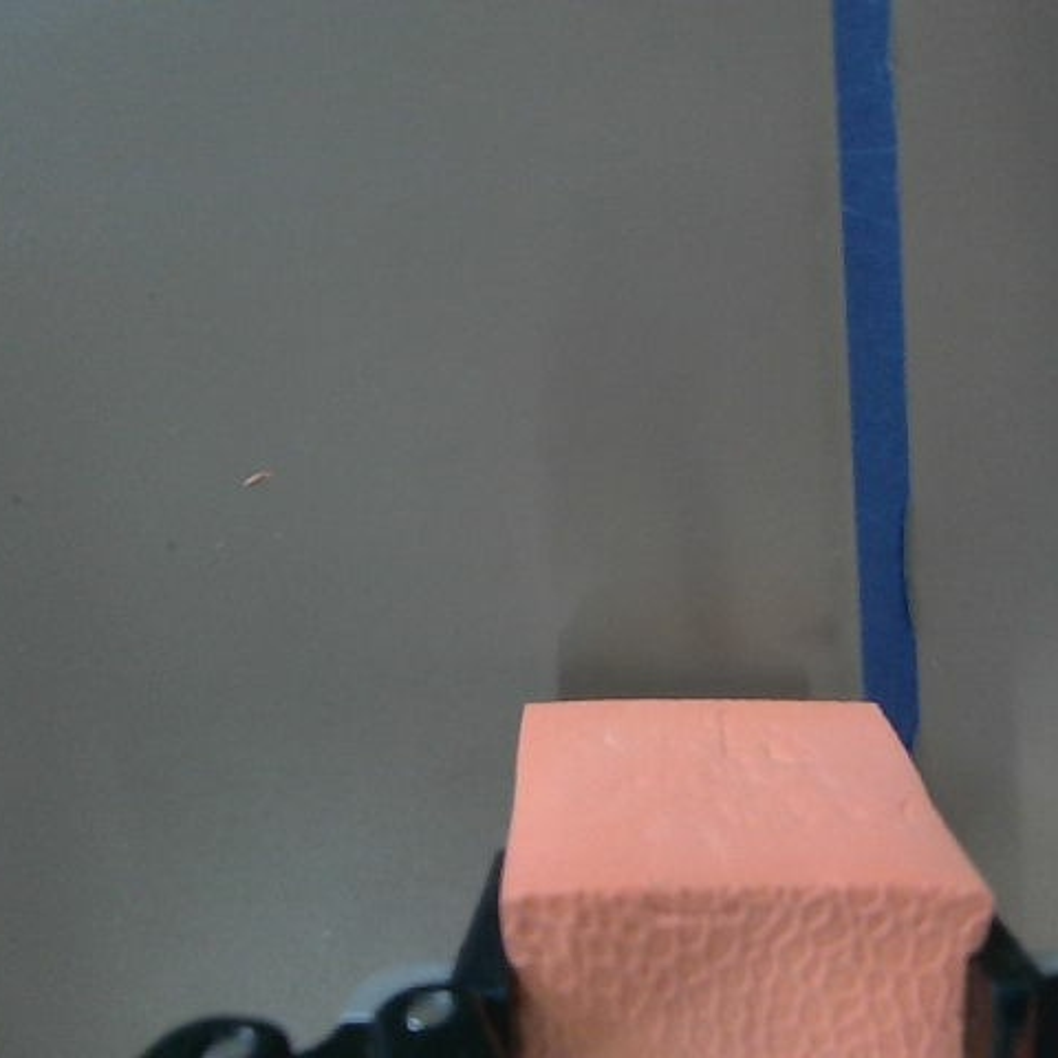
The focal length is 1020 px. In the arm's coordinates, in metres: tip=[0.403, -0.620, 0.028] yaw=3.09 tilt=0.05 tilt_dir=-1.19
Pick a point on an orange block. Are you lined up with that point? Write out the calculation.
Orange block: at (739, 880)
Going straight down, the gripper lands at: (720, 900)
Error right in the picture ≈ 0.001 m
Error up in the picture ≈ 0.020 m
Picture right, in the arm's axes = (cos(yaw), sin(yaw)) = (cos(3.09), sin(3.09)) = (-0.999, 0.052)
Picture up, in the arm's axes = (-sin(yaw), cos(yaw)) = (-0.052, -0.999)
Move = error right × picture right + error up × picture up = 0.001 × (-0.999, 0.052) + 0.020 × (-0.052, -0.999) = (-0.002, -0.020) m
Goal = tip + move = (0.403, -0.620) + (-0.002, -0.020) = (0.401, -0.640) m
Length of the move = √((-0.002)² + (-0.020)²) = 0.02010 m
Lined up (within 0.02 m)? 0.02010 ≥ 0.02, so no
